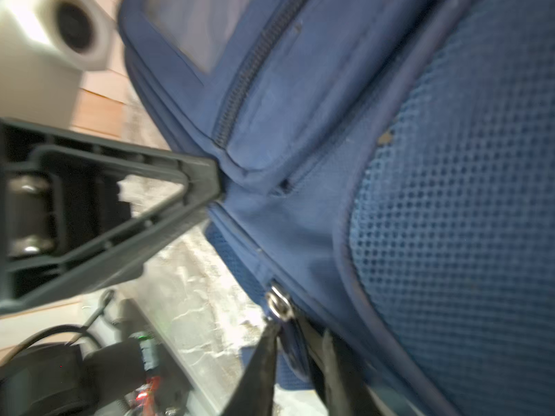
**Suppose a half-photo thumbnail must exclude the part of the blue fabric @ 552,97. Which half, right or left, should it show?**
left

**Which way should the camera pan to bring the blue fabric @ 552,97 to the centre of the view, left or right?**
right

